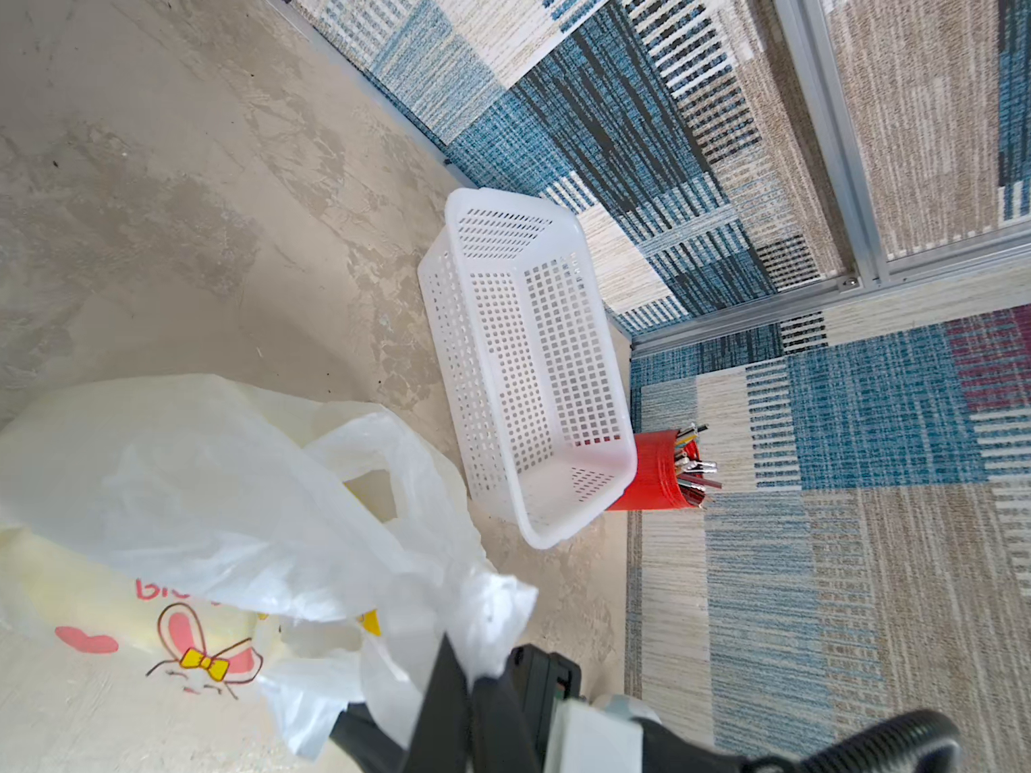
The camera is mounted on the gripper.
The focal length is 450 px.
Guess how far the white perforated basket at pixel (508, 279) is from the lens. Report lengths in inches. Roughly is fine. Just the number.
26

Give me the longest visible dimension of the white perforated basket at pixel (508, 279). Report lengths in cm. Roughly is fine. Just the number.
36

